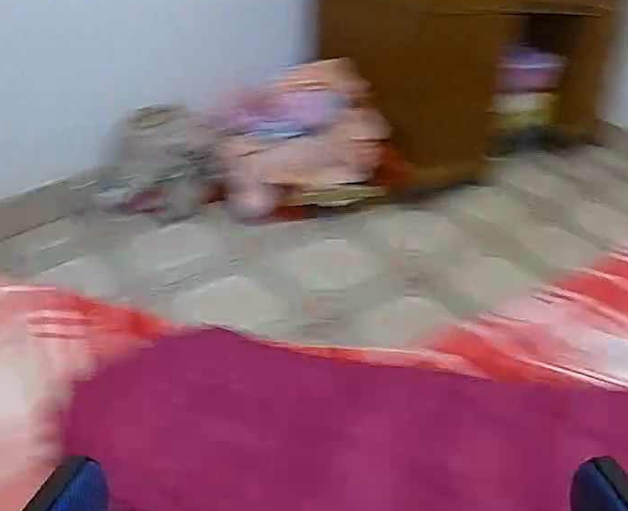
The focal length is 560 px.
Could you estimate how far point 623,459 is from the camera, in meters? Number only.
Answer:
0.200
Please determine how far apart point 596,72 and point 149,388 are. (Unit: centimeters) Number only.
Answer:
215.8
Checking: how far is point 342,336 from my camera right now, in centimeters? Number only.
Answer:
118.0
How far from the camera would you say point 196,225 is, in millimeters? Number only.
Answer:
1489
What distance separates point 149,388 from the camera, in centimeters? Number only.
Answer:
22.8
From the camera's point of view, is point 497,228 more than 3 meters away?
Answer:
No
